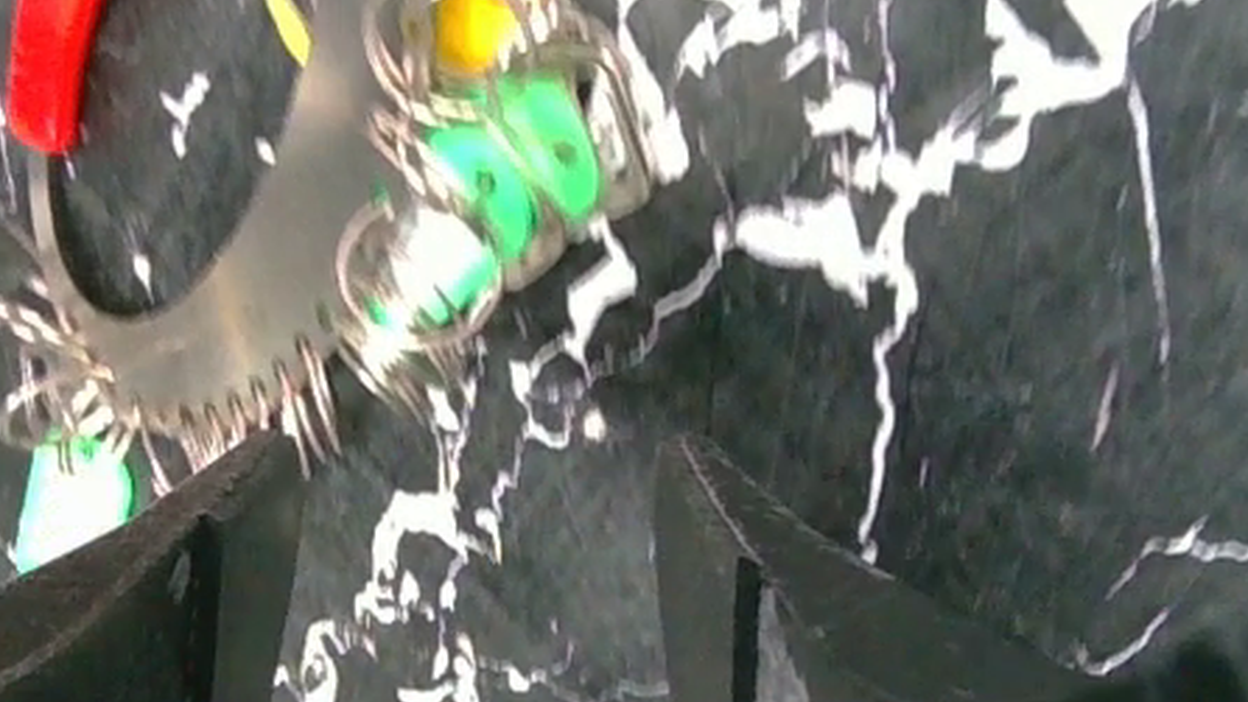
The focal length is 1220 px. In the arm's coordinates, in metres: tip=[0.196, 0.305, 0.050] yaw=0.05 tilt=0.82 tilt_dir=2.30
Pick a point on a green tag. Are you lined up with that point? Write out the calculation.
Green tag: at (82, 499)
Where the gripper would land if it went straight down: (610, 383)
Gap right in the picture ≈ -0.123 m
Gap up in the picture ≈ -0.047 m
Picture right, in the arm's axes = (cos(yaw), sin(yaw)) = (cos(0.05), sin(0.05)) = (0.999, 0.050)
Picture up, in the arm's axes = (-sin(yaw), cos(yaw)) = (-0.050, 0.999)
Move = gap right × picture right + gap up × picture up = -0.123 × (0.999, 0.050) + (-0.047) × (-0.050, 0.999) = (-0.121, -0.053) m
Goal = tip + move = (0.196, 0.305) + (-0.121, -0.053) = (0.075, 0.252) m
Distance to move = √((-0.121)² + (-0.053)²) = 0.132 m
Lined up (within 0.02 m)? 0.132 ≥ 0.02, so no
